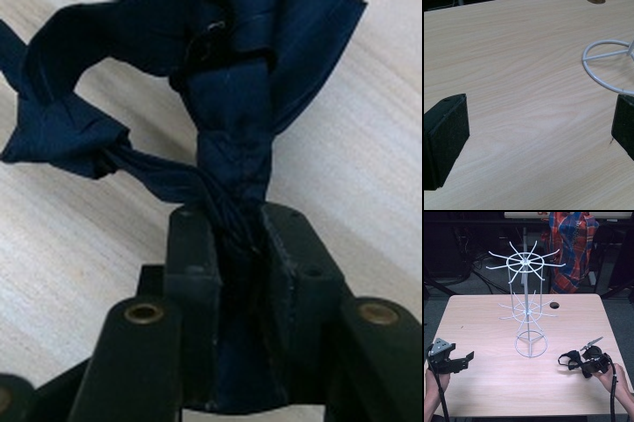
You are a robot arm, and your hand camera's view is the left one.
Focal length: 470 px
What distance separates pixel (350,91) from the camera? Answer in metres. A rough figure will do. 0.14 m
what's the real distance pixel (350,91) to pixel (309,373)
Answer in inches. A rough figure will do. 4 in
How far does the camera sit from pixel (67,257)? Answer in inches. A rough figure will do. 5 in
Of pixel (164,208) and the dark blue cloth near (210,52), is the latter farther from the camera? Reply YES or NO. NO
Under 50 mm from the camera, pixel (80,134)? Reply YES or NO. NO
